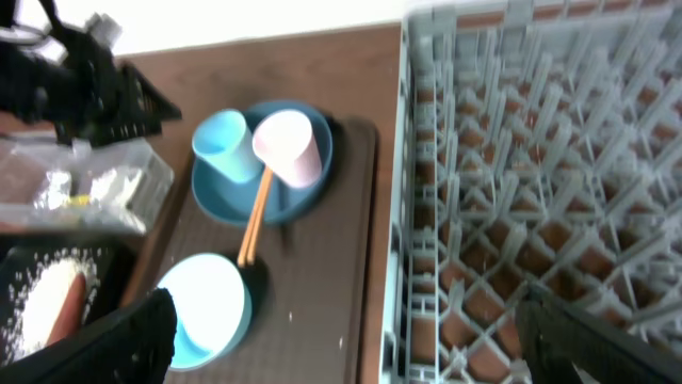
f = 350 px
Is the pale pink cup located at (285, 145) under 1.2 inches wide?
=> no
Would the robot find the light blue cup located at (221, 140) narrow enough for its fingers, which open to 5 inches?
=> yes
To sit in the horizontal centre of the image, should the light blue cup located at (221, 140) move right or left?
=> right
